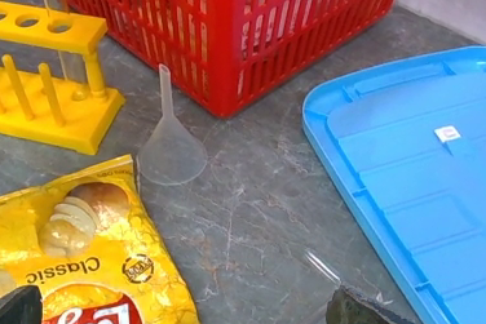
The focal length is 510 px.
### Select the object closer to the gripper's fingertips: the red plastic basket located at x=233, y=5 or the yellow plastic test-tube rack located at x=40, y=107.
The red plastic basket.

### To place the blue lid at the yellow plastic test-tube rack located at x=40, y=107, which direction across the image would it travel, left or right?
Left.

### For the blue lid to reach the yellow plastic test-tube rack located at x=40, y=107, which vertical direction in the image does it need to move?
Up.

